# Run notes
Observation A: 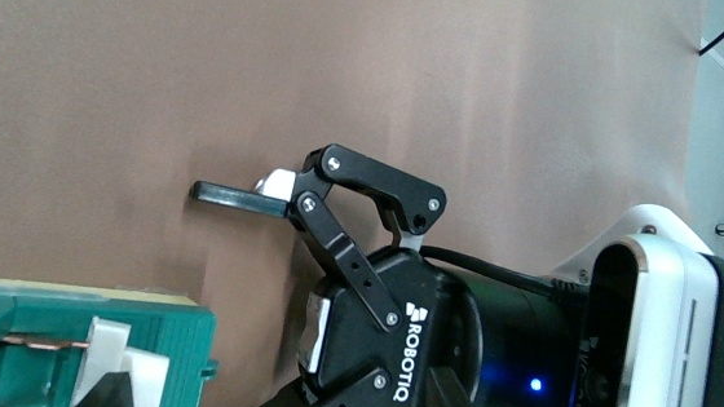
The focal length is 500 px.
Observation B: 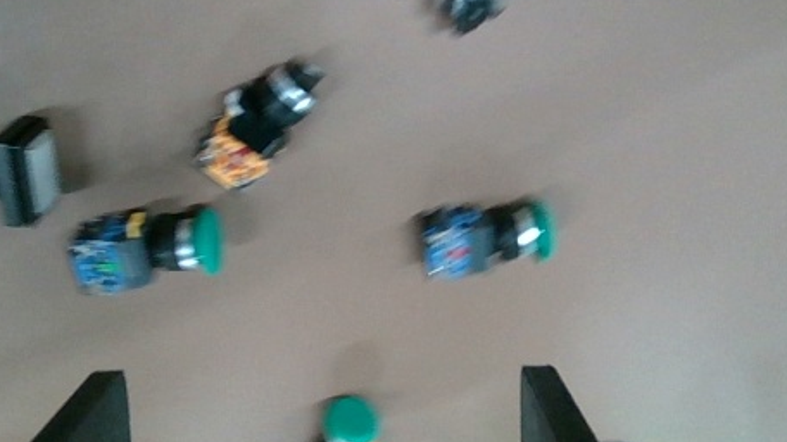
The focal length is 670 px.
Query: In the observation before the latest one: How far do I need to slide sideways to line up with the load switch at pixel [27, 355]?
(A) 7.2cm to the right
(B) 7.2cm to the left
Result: (B) 7.2cm to the left
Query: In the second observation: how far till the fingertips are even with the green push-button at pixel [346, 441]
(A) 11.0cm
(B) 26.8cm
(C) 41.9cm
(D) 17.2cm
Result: (B) 26.8cm
